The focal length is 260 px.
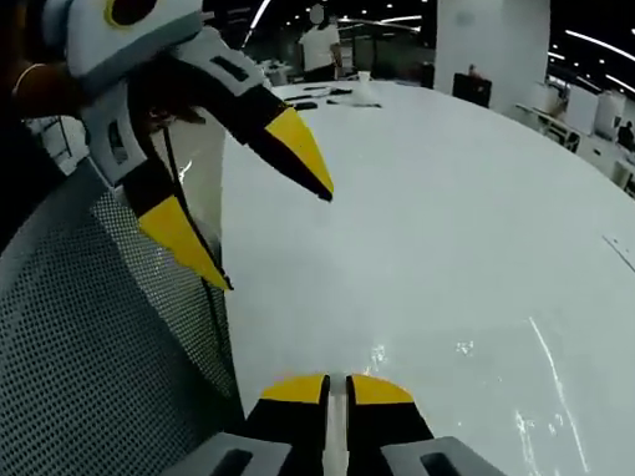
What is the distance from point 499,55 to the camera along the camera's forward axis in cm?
150.3

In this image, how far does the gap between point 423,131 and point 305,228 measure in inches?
18.92

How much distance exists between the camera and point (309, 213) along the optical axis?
31.8 centimetres

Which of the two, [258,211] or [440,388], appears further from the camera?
[258,211]

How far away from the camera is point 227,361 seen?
0.615ft

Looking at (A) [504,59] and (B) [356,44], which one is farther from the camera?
(B) [356,44]

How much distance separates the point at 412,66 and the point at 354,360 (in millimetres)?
5376

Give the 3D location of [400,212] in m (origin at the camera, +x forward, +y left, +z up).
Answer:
(0.312, -0.101, 0.032)

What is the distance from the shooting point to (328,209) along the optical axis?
0.322 metres

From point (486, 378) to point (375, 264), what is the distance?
0.146 meters

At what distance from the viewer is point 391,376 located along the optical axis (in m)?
0.162

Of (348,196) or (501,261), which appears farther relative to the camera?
(348,196)

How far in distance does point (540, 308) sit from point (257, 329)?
0.885ft

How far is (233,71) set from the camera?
0.112 metres

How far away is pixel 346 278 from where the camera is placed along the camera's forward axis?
9.31 inches

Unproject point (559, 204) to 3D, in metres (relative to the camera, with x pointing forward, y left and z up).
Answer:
(0.328, -0.442, 0.066)

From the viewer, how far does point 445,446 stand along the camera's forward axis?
0.149ft
